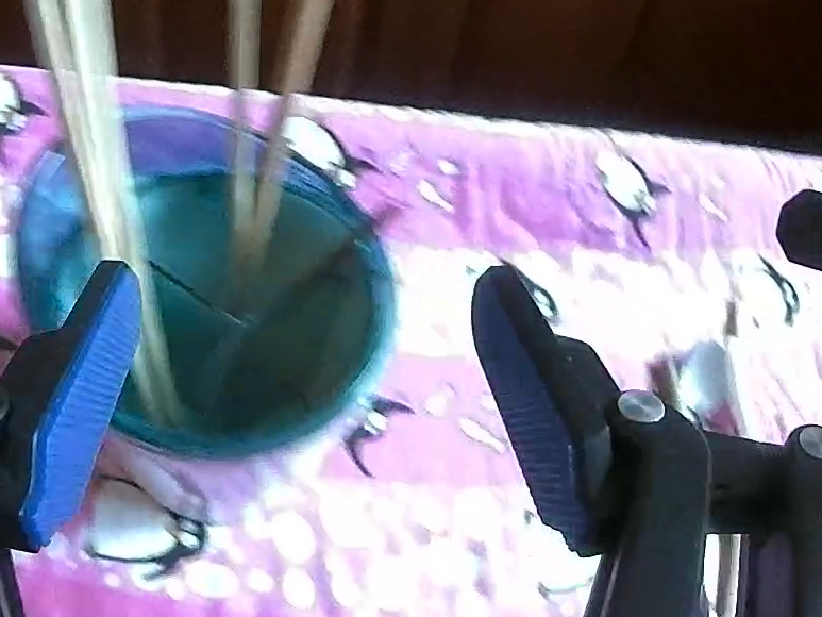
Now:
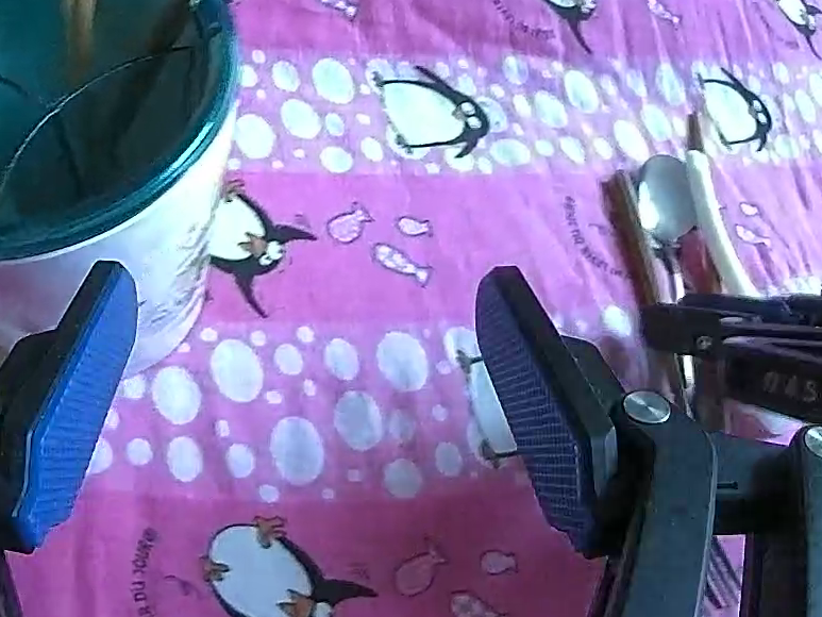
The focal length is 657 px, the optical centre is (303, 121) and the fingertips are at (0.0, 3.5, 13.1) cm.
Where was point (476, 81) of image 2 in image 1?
[550, 273]
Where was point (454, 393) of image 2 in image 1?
[517, 541]
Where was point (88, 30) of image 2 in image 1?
[262, 251]
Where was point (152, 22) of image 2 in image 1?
[318, 253]
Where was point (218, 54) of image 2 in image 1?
[379, 296]
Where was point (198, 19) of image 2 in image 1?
[359, 258]
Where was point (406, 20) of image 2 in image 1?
[494, 218]
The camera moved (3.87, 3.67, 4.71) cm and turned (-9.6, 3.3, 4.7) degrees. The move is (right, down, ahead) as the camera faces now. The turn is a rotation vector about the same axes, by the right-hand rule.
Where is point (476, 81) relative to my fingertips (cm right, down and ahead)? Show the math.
In image 1: (550, 273)
Lens distortion: too large to triangulate
Estimated depth ~ 32.5 cm
Right of the camera ~ 8.8 cm
Down from the camera ~ -2.0 cm
From the fingertips = (right, down, depth) - fingertips = (8.8, -2.0, 32.5) - (0.0, 3.5, 13.1) = (8.8, -5.5, 19.4) cm
Is that point where the fingertips would close? no
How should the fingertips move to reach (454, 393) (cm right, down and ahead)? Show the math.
In image 1: (517, 541)
Lens distortion: too large to triangulate
Estimated depth ~ 22.2 cm
Right of the camera ~ 5.5 cm
Down from the camera ~ 10.0 cm
From the fingertips = (right, down, depth) - fingertips = (5.5, 10.0, 22.2) - (0.0, 3.5, 13.1) = (5.5, 6.5, 9.1) cm
Is that point where the fingertips would close? no
